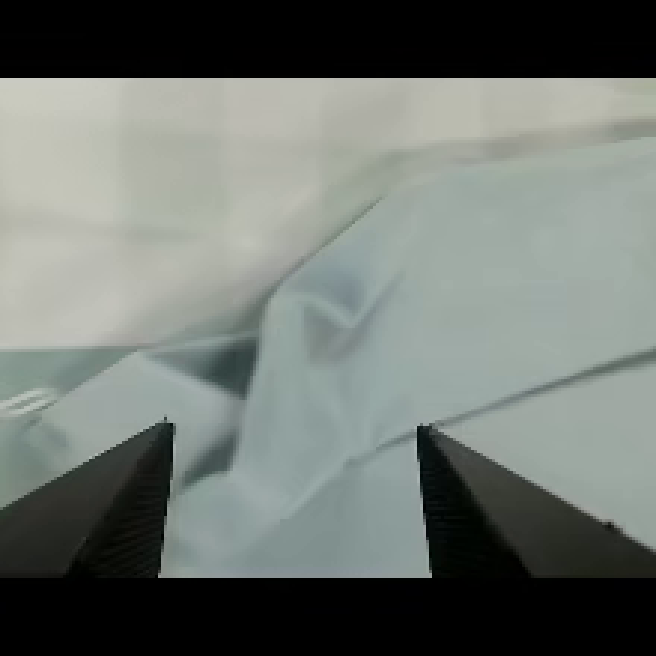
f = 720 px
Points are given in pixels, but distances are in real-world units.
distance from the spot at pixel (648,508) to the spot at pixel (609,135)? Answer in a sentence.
The vector from the spot at pixel (648,508) to the spot at pixel (609,135) has a length of 7.8in.

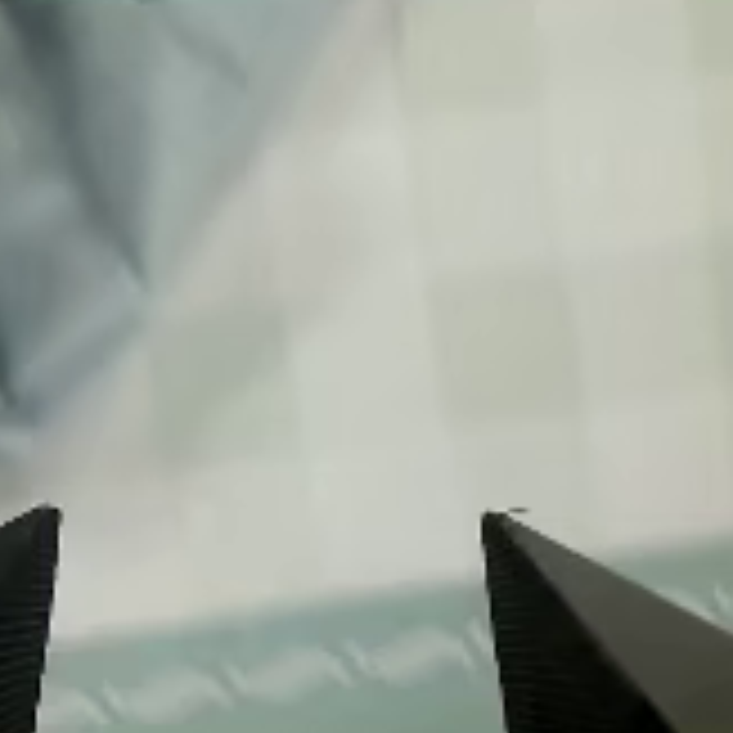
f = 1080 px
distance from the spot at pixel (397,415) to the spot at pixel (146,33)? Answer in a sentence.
The vector from the spot at pixel (397,415) to the spot at pixel (146,33) has a length of 4.8in.

